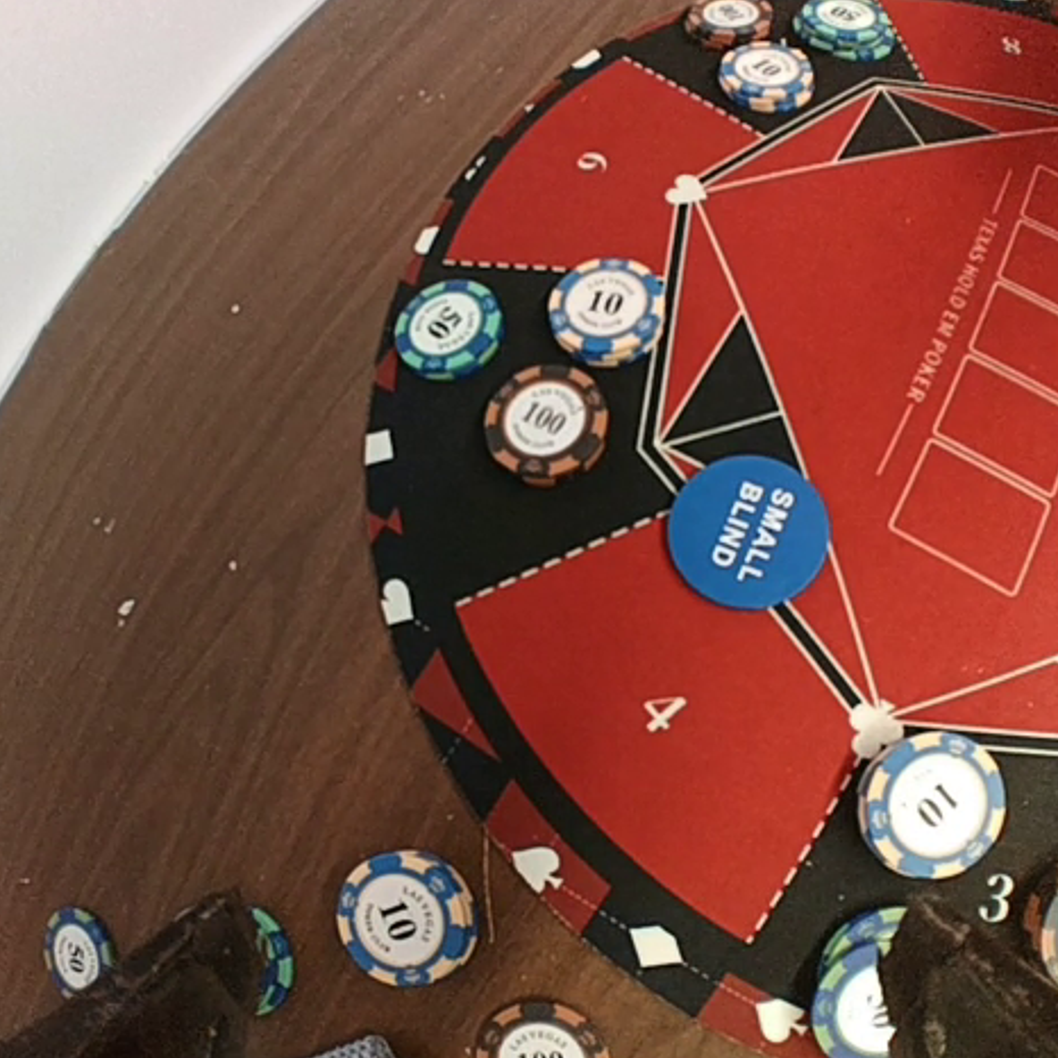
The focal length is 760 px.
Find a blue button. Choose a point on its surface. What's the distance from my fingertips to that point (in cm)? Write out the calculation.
Where the fingertips would meet: pixel (571, 952), depth ≈ 9.3 cm
Blue button: pixel (748, 523), depth ≈ 22.5 cm
Forward = object depth - fingertip depth = 22.5 - 9.3 = 13.2 cm
Right of the fingertips ≈ 5.4 cm
Down from the fingertips ≈ -6.3 cm
Straight-line distance = √(forward² + right² + down²) = √(13.2² + 5.4² + (-6.3)²) = 15.6 cm
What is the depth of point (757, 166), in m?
0.271
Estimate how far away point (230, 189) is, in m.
0.338
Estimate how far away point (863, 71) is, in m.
0.278
